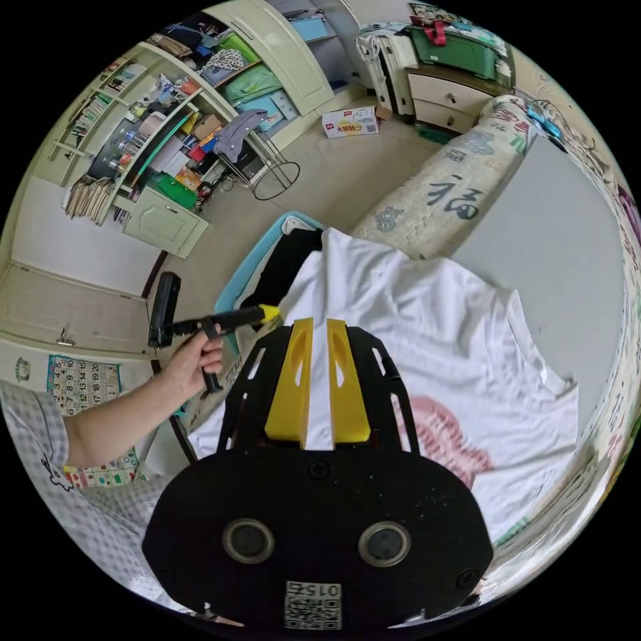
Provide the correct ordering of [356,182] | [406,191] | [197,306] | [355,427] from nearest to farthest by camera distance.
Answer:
[355,427]
[406,191]
[356,182]
[197,306]

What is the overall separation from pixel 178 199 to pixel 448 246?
5.912 ft

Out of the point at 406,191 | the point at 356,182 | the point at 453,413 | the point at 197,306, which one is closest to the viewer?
the point at 453,413

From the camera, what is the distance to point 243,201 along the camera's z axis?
1.170m

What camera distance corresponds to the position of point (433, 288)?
0.235 metres

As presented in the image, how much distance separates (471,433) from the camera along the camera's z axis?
19.0cm

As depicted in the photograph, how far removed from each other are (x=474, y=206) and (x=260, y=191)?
4.510 feet

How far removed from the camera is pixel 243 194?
1.189 metres

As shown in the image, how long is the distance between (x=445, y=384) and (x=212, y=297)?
133.3 cm

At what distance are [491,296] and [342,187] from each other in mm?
1010

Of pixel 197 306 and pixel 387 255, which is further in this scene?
pixel 197 306

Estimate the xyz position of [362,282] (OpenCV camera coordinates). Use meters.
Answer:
(0.061, -0.070, 0.282)

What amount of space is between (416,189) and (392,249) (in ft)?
0.498

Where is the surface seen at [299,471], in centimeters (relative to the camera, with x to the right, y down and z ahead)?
(-0.7, 4.1, 4.4)

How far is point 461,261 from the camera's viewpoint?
21.9 cm

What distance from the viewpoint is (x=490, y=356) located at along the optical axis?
0.199m

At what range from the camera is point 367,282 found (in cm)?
27.9

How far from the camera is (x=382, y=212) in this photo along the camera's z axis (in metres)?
0.303

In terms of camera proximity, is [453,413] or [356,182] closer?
[453,413]

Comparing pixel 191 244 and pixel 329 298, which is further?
pixel 191 244

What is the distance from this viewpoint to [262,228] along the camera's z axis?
1.048 meters

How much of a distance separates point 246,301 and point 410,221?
628 millimetres

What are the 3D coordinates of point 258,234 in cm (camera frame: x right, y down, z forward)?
(-39.7, -57.6, 105.2)
